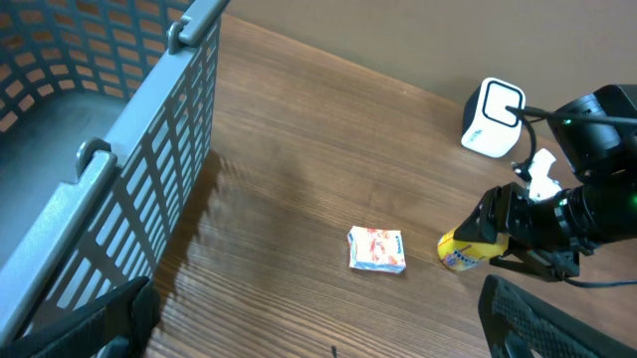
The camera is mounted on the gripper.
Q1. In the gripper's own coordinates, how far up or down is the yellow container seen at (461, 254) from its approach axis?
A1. Down by 20.0 cm

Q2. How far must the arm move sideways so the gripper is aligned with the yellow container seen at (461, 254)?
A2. Right by 18.6 cm

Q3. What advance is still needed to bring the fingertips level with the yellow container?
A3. Roughly 26.4 cm

